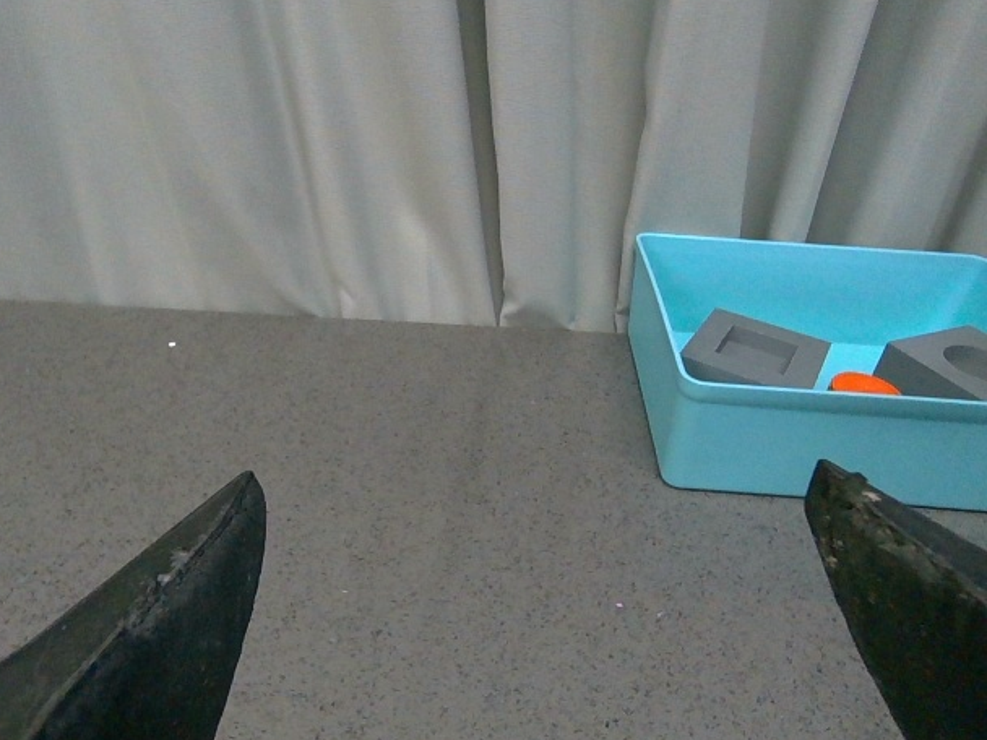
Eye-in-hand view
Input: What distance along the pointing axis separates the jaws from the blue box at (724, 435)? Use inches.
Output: 10.8 in
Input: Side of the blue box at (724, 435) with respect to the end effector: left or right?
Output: right
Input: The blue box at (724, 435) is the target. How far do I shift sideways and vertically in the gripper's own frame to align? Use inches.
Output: right 6.5 in, down 7.5 in
